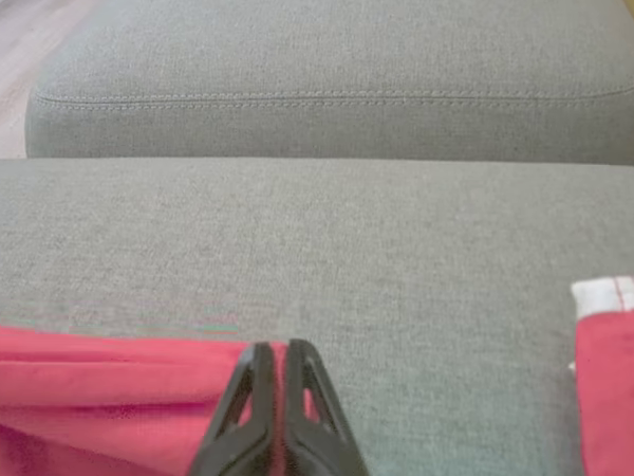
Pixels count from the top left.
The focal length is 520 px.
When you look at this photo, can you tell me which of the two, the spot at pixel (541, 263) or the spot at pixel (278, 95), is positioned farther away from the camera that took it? I'd go with the spot at pixel (278, 95).
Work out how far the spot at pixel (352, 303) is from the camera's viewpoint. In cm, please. Estimated at 19.2 cm.
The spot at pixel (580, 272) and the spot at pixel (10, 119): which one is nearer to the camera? I'd say the spot at pixel (580, 272).
